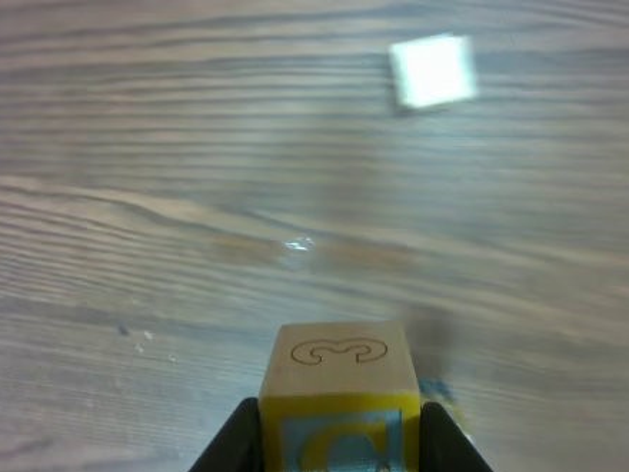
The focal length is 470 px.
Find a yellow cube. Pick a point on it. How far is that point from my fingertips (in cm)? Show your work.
Where the fingertips would meet: at (356, 425), depth ≈ 9.5 cm
Yellow cube: at (340, 385), depth ≈ 8.4 cm
Forward = object depth - fingertip depth = 8.4 - 9.5 = -1.1 cm
Right of the fingertips ≈ -0.3 cm
Down from the fingertips ≈ -1.1 cm
Total distance = √(forward² + right² + down²) = √((-1.1)² + (-0.3)² + (-1.1)²) = 1.6 cm
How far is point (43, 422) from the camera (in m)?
0.292
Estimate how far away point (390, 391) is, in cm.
8.2
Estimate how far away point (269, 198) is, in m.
0.262
